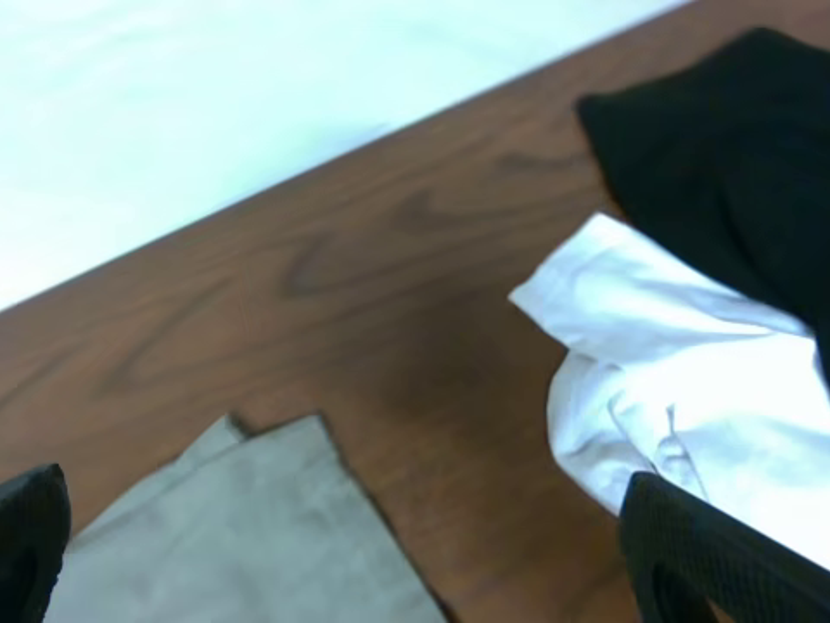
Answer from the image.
[request] What's the approach-axis offset to the black garment at x=747, y=146 from the fingertips?
[reply] 25.7 cm
[request] 30 cm forward along the gripper axis — would that still leave it short of the white garment at x=689, y=397?
[reply] no
[request] Determine if the black garment at x=747, y=146 is positioned left of the end effector.
[reply] no
[request] teleop check: sideways distance from claw to the white garment at x=689, y=397?
[reply] 15.8 cm right
